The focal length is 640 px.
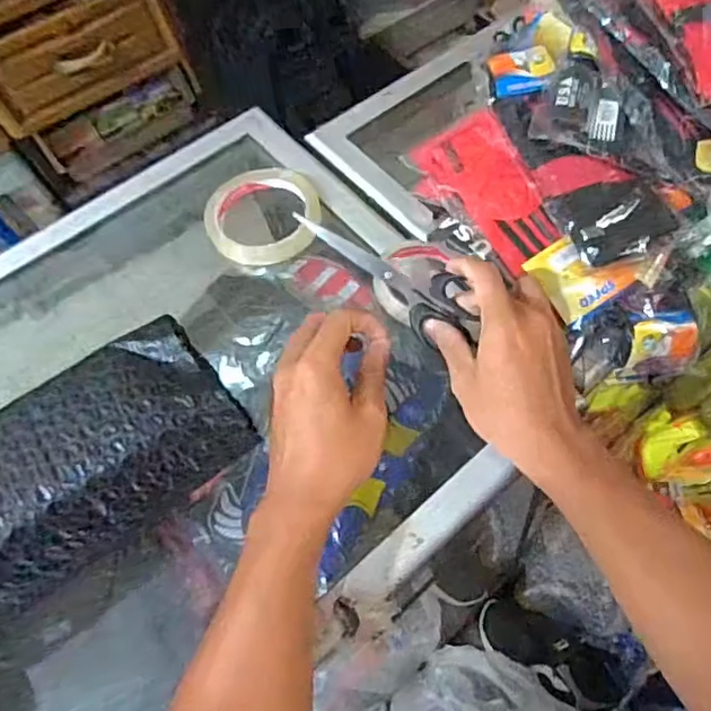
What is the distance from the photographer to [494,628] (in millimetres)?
1062

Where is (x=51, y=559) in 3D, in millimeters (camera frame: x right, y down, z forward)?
(-175, 124, 438)

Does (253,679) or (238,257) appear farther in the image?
(238,257)

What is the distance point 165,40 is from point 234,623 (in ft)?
4.84

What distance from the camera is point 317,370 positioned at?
426mm

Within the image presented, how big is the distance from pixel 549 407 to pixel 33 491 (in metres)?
0.31

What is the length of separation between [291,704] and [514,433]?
0.676ft

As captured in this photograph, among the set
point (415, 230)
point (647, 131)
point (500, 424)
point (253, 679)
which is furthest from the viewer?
point (415, 230)

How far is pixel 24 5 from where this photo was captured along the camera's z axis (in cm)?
135.7

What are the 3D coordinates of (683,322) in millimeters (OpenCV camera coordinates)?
(282, -28, 497)

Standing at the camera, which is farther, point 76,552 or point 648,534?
point 76,552

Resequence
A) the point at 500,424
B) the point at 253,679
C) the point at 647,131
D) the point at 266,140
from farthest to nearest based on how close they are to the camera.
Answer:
the point at 266,140 > the point at 647,131 > the point at 500,424 > the point at 253,679

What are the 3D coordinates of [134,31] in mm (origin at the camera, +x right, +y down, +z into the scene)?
(-435, -683, 1463)

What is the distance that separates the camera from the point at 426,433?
545 mm

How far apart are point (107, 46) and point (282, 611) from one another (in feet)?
4.59

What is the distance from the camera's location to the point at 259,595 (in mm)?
391

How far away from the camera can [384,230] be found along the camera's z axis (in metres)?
0.58

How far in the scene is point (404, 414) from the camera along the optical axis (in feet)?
1.80

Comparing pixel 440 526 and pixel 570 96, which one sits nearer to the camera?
pixel 440 526

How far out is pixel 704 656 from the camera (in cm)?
36.1

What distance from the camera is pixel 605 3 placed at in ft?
1.74

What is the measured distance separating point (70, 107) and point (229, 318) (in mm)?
1095

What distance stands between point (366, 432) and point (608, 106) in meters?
0.36
